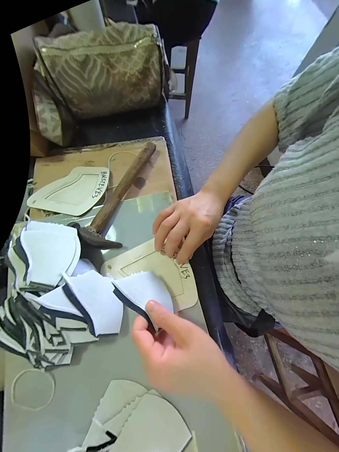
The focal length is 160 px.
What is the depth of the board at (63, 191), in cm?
31.4
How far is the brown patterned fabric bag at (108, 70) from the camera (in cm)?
34.1
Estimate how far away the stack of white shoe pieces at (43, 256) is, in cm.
22.1
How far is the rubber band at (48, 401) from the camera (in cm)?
21.4
